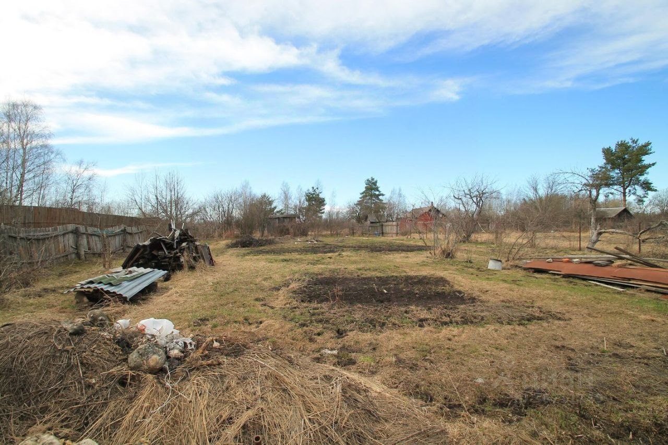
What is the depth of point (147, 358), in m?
2.842
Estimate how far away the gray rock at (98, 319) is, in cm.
371.3
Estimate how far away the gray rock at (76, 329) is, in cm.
295.3
